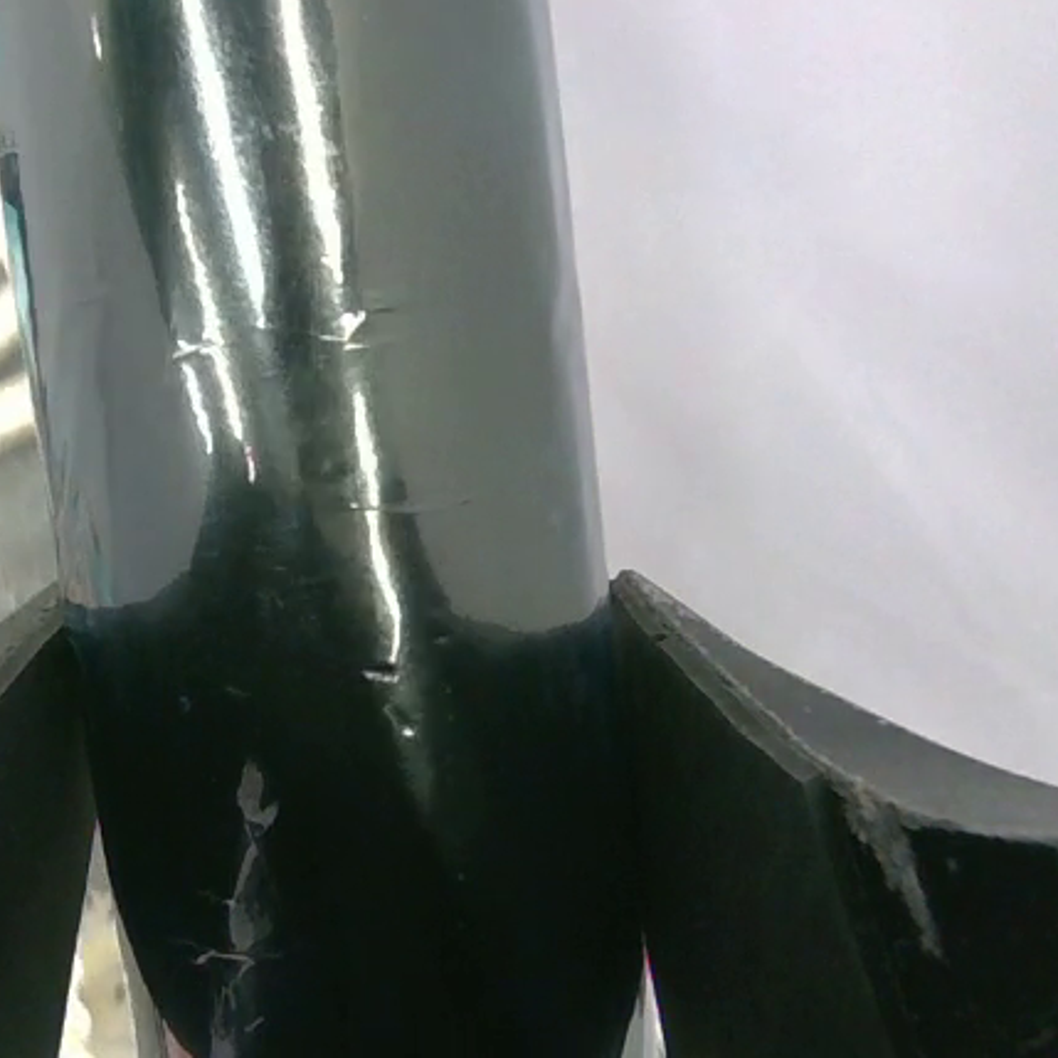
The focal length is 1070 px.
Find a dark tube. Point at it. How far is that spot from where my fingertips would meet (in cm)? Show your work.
Where the fingertips would meet: at (363, 590), depth ≈ 15.0 cm
Dark tube: at (274, 60), depth ≈ 9.7 cm
Forward = object depth - fingertip depth = 9.7 - 15.0 = -5.3 cm
Right of the fingertips ≈ -0.8 cm
Down from the fingertips ≈ -5.4 cm
Total distance = √(forward² + right² + down²) = √((-5.3)² + (-0.8)² + (-5.4)²) = 7.6 cm
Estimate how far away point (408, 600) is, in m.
0.10
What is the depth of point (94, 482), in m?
0.11
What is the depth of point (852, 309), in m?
0.22
